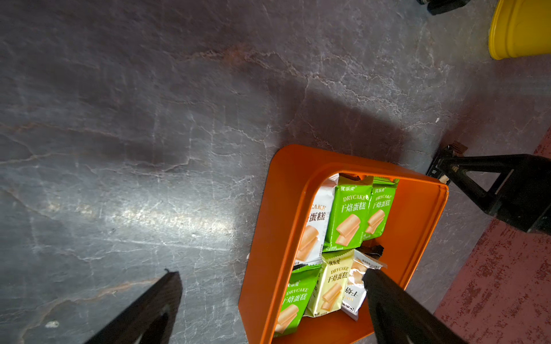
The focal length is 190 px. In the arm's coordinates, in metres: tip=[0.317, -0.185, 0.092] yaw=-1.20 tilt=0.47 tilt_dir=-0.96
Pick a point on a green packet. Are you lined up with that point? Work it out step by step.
Green packet: pixel (303, 278)
Going straight down, the gripper lands at: (231, 202)
Gap right in the picture ≈ 0.056 m
Gap up in the picture ≈ -0.077 m
Picture right, in the arm's axes = (cos(yaw), sin(yaw)) = (cos(-1.20), sin(-1.20)) = (0.362, -0.932)
Picture up, in the arm's axes = (-sin(yaw), cos(yaw)) = (0.932, 0.362)
Move = gap right · picture right + gap up · picture up = 0.056 · (0.362, -0.932) + (-0.077) · (0.932, 0.362) = (-0.051, -0.080) m
New position = tip + move = (0.317, -0.185) + (-0.051, -0.080) = (0.266, -0.265) m
Length of the move = √((-0.051)² + (-0.080)²) = 0.095 m
Lined up (within 0.02 m)? 0.095 ≥ 0.02, so no
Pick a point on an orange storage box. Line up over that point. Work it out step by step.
Orange storage box: pixel (301, 166)
Going straight down, the gripper lands at: (231, 202)
Gap right in the picture ≈ 0.043 m
Gap up in the picture ≈ 0.035 m
Picture right, in the arm's axes = (cos(yaw), sin(yaw)) = (cos(-1.20), sin(-1.20)) = (0.362, -0.932)
Picture up, in the arm's axes = (-sin(yaw), cos(yaw)) = (0.932, 0.362)
Move = gap right · picture right + gap up · picture up = 0.043 · (0.362, -0.932) + 0.035 · (0.932, 0.362) = (0.048, -0.027) m
New position = tip + move = (0.317, -0.185) + (0.048, -0.027) = (0.365, -0.212) m
Length of the move = √(0.048² + (-0.027)²) = 0.055 m
Lined up to begin with (within 0.02 m)? 0.055 ≥ 0.02, so no
